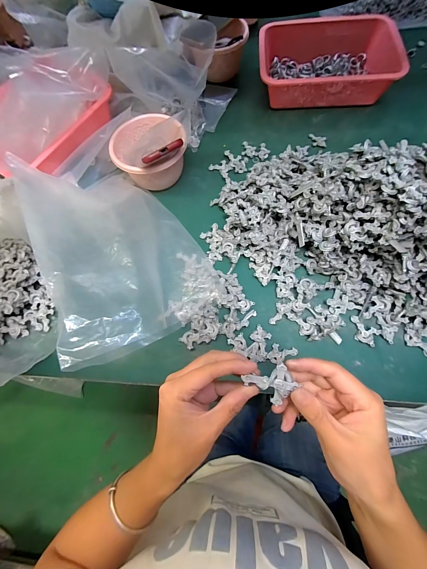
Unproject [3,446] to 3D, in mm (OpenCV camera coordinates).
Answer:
(-861, 667, 1021)

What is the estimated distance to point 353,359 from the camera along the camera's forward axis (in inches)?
15.26

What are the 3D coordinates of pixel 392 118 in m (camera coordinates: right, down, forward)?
(0.419, -0.390, 0.582)

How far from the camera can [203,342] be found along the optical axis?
41.5 centimetres

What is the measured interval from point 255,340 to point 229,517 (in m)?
0.221

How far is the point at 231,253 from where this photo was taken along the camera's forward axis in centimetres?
46.4

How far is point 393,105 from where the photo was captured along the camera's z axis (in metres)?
0.593

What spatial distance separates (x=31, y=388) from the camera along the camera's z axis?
104.9cm

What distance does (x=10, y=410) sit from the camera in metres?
1.043

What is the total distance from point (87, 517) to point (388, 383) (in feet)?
1.408

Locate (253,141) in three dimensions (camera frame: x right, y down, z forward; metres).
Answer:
(0.093, -0.333, 0.580)

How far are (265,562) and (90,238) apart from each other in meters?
0.395

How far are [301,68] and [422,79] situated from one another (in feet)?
0.984

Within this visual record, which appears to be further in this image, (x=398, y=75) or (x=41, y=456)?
(x=41, y=456)

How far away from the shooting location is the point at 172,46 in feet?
1.989

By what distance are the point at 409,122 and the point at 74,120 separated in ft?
2.450

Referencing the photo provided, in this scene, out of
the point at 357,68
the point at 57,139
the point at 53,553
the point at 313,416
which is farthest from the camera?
the point at 357,68

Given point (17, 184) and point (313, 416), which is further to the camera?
point (17, 184)

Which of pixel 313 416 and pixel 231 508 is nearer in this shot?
pixel 313 416

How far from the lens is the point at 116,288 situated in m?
0.326

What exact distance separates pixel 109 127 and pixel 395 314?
0.645m

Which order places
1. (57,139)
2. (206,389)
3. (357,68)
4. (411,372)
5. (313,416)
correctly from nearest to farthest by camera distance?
(313,416) < (206,389) < (411,372) < (57,139) < (357,68)

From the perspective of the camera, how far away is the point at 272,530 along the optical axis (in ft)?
0.711
